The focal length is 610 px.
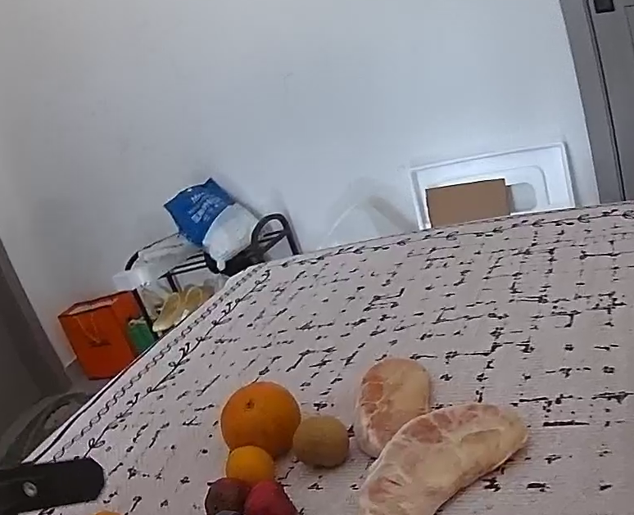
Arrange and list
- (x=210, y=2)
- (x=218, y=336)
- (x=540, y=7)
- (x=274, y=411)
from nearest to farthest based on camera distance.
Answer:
(x=274, y=411), (x=218, y=336), (x=540, y=7), (x=210, y=2)

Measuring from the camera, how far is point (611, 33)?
4.686ft

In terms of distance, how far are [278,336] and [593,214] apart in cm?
27.5

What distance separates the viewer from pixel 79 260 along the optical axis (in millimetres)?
2610

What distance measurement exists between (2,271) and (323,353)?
2.606m

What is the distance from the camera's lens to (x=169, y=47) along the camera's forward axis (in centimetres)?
203.1

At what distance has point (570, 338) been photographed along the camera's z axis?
30.6cm

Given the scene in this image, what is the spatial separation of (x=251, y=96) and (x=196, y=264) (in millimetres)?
595

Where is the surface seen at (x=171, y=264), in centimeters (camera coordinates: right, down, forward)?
(-51.9, 1.0, 214.9)

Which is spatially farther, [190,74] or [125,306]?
[125,306]

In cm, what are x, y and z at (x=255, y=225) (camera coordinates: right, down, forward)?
(-20.9, -11.0, 206.4)

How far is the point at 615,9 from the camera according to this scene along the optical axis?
1398mm

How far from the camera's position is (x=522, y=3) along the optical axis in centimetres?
151.3

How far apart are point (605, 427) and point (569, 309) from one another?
0.115m

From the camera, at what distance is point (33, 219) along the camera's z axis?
2646 mm

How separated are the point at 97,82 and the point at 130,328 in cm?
97.5

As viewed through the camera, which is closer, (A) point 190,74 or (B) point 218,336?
(B) point 218,336

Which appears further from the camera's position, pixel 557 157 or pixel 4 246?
pixel 4 246

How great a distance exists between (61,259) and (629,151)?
234.6 cm

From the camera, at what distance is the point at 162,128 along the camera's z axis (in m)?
2.170

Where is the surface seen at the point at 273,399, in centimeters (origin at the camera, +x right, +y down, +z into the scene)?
(-2.3, 7.1, 30.6)

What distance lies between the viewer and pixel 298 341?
431 mm

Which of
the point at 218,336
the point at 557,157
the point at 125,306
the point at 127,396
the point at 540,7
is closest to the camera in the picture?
the point at 127,396
